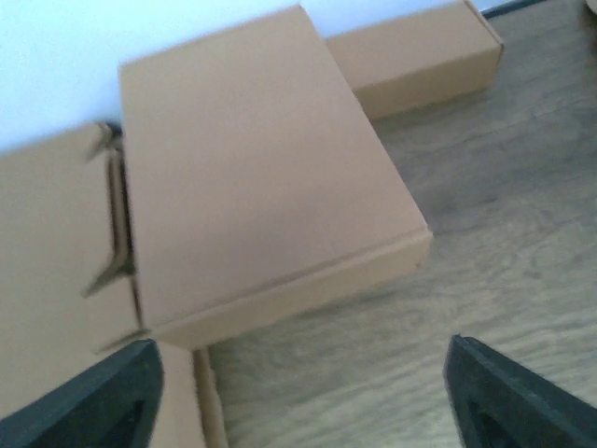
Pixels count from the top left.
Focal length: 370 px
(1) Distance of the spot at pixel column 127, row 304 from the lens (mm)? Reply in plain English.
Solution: The depth of the spot at pixel column 127, row 304 is 338 mm.
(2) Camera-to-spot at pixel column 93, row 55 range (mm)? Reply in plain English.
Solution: The range from the camera to the spot at pixel column 93, row 55 is 411 mm.
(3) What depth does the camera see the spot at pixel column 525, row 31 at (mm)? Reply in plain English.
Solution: Relative to the camera, the spot at pixel column 525, row 31 sits at a depth of 458 mm.
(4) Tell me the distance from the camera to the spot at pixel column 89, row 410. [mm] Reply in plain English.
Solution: In camera coordinates, the spot at pixel column 89, row 410 has a depth of 64 mm.
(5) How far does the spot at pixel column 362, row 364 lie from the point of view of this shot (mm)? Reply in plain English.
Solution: By my estimate, the spot at pixel column 362, row 364 is 308 mm from the camera.
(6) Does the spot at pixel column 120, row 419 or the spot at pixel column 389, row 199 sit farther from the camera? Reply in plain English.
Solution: When the spot at pixel column 120, row 419 and the spot at pixel column 389, row 199 are compared by camera distance, the farther is the spot at pixel column 389, row 199.
